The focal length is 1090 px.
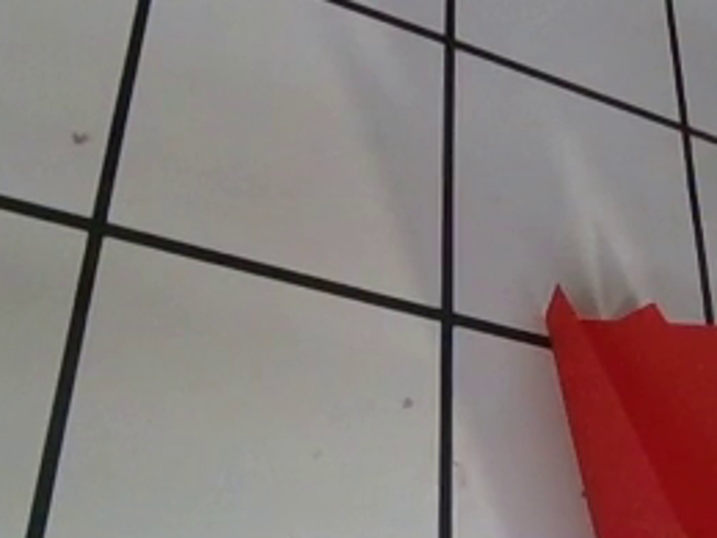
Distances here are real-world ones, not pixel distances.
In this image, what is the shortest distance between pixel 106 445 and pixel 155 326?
32mm

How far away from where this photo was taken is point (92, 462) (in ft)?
0.823

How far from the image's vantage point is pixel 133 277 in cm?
27.3

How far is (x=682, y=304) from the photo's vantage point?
1.162 feet

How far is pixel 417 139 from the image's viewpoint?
333 mm

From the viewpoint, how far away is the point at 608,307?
1.112 ft

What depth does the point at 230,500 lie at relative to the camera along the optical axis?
0.856ft

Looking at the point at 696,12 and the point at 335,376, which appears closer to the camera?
the point at 335,376

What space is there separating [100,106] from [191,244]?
0.044m

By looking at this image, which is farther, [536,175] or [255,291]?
[536,175]

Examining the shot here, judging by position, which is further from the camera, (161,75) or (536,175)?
(536,175)

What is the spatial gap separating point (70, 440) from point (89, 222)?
0.180ft

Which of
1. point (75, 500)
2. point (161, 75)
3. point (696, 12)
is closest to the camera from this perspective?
point (75, 500)

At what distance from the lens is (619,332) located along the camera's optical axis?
0.991 feet

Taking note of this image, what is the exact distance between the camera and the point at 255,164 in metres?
0.302

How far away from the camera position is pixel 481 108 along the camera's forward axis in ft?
1.151

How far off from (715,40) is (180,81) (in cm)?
23.1

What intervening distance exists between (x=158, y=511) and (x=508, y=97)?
0.590 feet

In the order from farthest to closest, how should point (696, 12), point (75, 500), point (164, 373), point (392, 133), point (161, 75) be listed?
point (696, 12) → point (392, 133) → point (161, 75) → point (164, 373) → point (75, 500)

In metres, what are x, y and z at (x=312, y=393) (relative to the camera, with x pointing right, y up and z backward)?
(-0.011, -0.031, -0.282)

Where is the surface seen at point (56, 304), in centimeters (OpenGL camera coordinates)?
(-7.1, -0.8, -26.2)

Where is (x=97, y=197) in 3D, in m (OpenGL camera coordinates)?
(-0.065, 0.018, -0.278)

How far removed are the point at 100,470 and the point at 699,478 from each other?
14.8 cm
